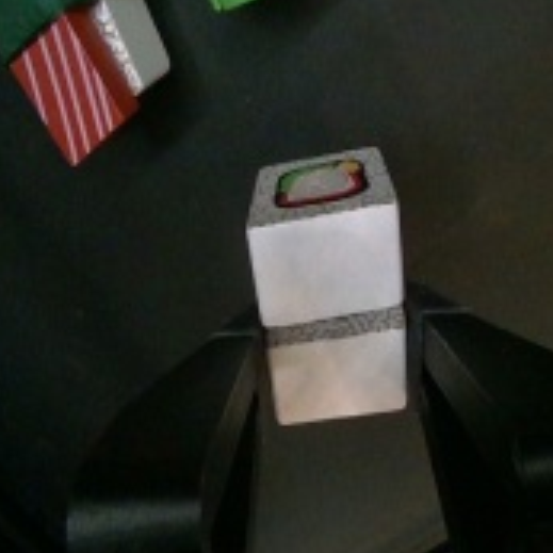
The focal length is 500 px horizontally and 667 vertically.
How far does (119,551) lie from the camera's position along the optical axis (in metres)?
0.074

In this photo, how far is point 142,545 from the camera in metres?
0.074

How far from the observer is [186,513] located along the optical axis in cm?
7.3

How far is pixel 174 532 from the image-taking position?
7.3cm

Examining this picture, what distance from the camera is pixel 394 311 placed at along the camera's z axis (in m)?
0.122

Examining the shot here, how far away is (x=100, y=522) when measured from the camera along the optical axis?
2.92 inches

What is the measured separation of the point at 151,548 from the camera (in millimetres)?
74

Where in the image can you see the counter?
[551, 110]
